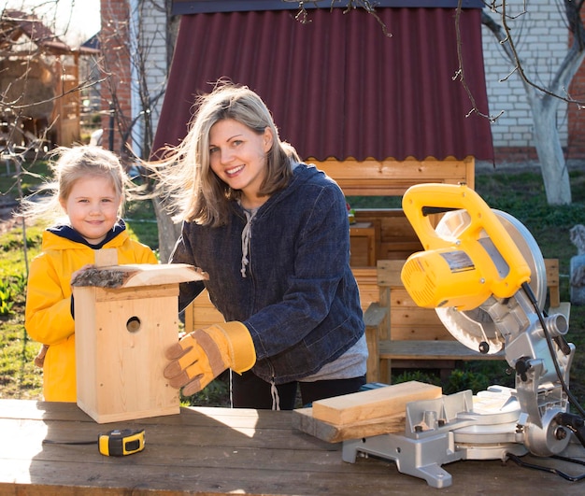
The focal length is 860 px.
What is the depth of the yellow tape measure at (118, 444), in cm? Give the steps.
Edges: (97, 444), (145, 441)
True span ~ 13.2 cm
Apparent span = sqrt((145 - 97)**2 + (444 - 441)**2) = 48 px
Distance = focal length * true span / apparent span = 860 * 13.2 / 48 = 236.5 cm
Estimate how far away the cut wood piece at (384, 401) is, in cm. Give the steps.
Edges: (312, 417), (441, 391)
True span ~ 35.4 cm
Apparent span = sqrt((441 - 312)**2 + (417 - 391)**2) = 132 px
Distance = focal length * true span / apparent span = 860 * 35.4 / 132 = 230.6 cm
